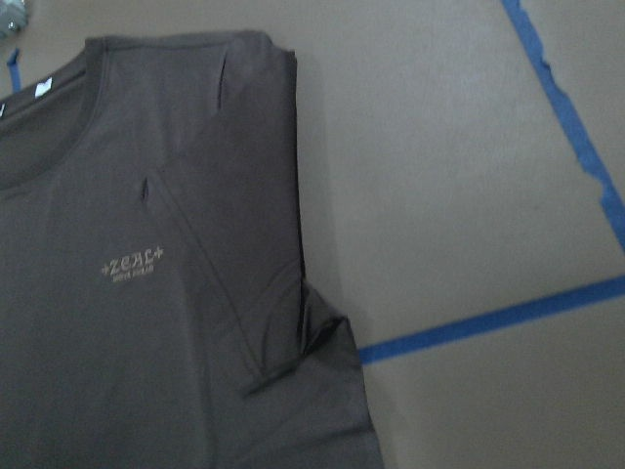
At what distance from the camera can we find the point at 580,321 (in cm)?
22.8

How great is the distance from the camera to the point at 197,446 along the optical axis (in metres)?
0.282

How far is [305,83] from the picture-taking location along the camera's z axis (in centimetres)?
31.4

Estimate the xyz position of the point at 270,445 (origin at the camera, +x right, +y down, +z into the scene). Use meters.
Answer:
(-0.026, 0.126, 0.268)

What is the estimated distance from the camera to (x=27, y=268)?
1.187ft

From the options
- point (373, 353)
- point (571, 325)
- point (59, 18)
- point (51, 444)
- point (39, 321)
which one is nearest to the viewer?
point (571, 325)

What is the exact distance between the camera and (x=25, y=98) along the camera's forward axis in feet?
1.338

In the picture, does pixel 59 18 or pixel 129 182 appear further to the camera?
pixel 59 18

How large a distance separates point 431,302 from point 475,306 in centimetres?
2.3

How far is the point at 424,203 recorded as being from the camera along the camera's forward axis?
268 mm

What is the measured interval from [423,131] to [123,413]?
270 millimetres

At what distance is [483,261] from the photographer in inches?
9.82

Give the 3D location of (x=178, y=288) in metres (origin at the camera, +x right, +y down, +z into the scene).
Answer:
(-0.093, 0.038, 0.311)

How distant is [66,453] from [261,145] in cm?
25.3

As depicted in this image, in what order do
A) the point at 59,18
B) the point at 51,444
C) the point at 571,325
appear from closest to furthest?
the point at 571,325 < the point at 51,444 < the point at 59,18

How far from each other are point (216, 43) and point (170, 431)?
27.9 cm

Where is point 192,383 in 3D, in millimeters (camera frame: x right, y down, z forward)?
(-78, 97, 292)

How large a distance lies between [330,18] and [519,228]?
7.60 inches

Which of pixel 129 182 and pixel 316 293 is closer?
pixel 316 293

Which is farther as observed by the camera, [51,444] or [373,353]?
[51,444]

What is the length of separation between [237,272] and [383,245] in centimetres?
9.7

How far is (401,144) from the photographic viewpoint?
11.04 inches

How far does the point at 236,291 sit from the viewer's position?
0.970 ft
